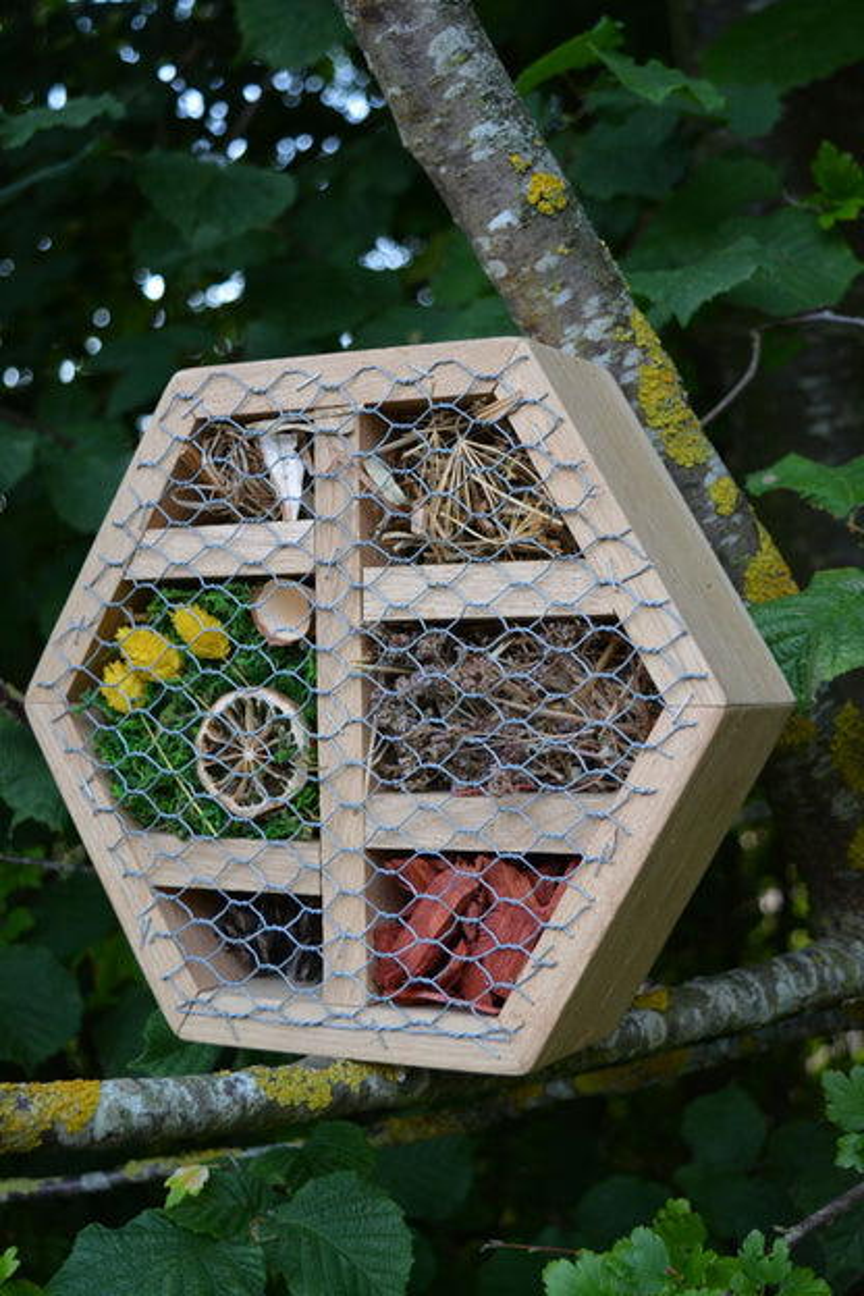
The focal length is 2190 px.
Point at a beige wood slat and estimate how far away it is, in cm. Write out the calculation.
Location: (343, 709)
Edges: (339, 422), (347, 1004)
Span in the image = sqrt((347 - 339)**2 + (1004 - 422)**2) = 582 px
Physical span ~ 23.9 cm
Distance from the camera = focal length * physical span / span in the image = 2190 * 23.9 / 582 = 89.9 cm
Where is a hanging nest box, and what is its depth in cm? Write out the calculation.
Location: (401, 707)
Edges: (401, 352), (401, 1062)
Span in the image = 1062 - 352 = 710 px
Physical span ~ 29.1 cm
Distance from the camera = focal length * physical span / span in the image = 2190 * 29.1 / 710 = 89.8 cm
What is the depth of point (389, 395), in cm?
88.0
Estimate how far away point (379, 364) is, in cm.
88.2
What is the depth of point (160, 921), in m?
0.946
